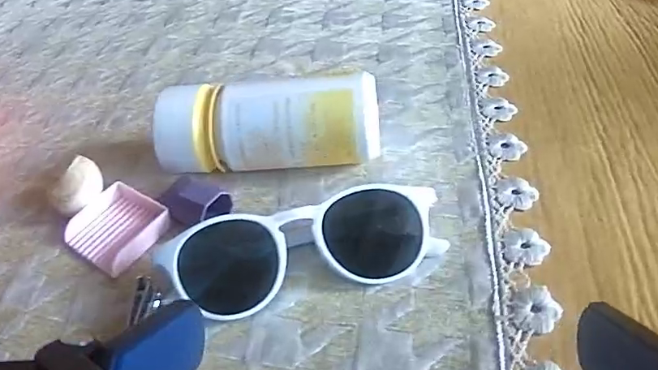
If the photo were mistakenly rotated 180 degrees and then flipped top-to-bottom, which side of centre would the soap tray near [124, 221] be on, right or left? Right
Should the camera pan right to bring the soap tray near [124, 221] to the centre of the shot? No
